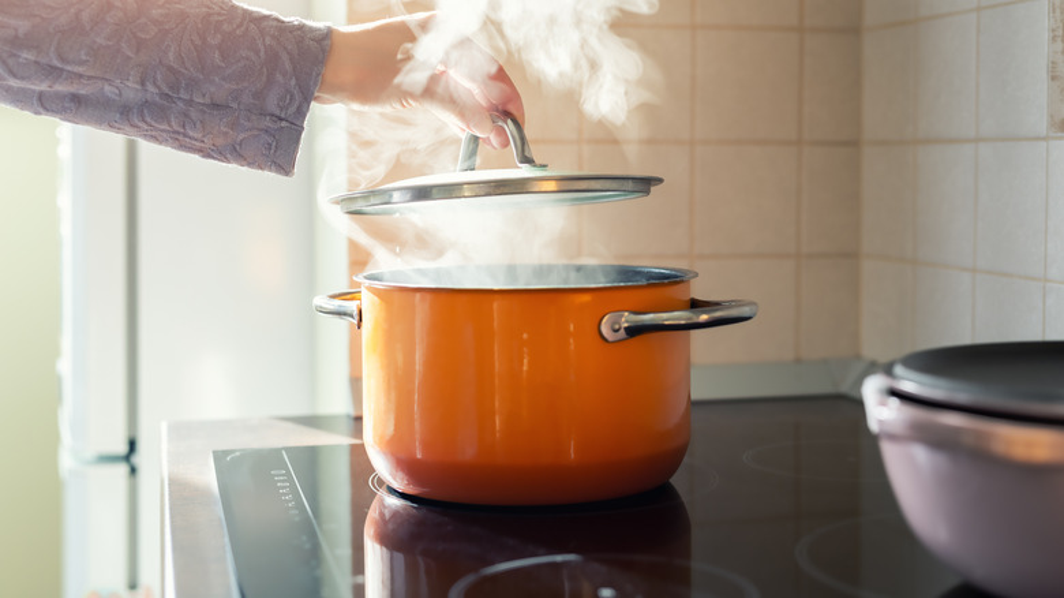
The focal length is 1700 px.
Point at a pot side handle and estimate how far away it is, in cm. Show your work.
Position in the image: (675, 318)
Endpoints: (599, 328), (756, 307)
Size in pixels = sqrt((756 - 599)^2 + (328 - 307)^2) = 158 px
True size: about 10.6 cm
Distance = focal length * true size / size in pixels = 1700 * 10.6 / 158 = 114.1 cm
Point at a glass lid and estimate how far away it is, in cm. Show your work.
Position in the image: (495, 183)
Endpoints: (332, 200), (659, 178)
Size in pixels = sqrt((659 - 332)^2 + (200 - 178)^2) = 328 px
True size: about 22.2 cm
Distance = focal length * true size / size in pixels = 1700 * 22.2 / 328 = 115.1 cm
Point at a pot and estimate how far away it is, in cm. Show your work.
Position in the image: (528, 380)
Endpoints: (364, 384), (753, 314)
Size in pixels = sqrt((753 - 364)^2 + (384 - 314)^2) = 395 px
True size: about 26.6 cm
Distance = focal length * true size / size in pixels = 1700 * 26.6 / 395 = 114.5 cm
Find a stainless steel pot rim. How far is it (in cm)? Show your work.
Position in the image: (524, 277)
Endpoints: (355, 277), (696, 275)
Size in pixels = sqrt((696 - 355)^2 + (277 - 275)^2) = 341 px
True size: about 26.6 cm
Distance = focal length * true size / size in pixels = 1700 * 26.6 / 341 = 132.6 cm
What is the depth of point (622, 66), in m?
1.72
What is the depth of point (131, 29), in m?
1.21
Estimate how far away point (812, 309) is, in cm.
176.6
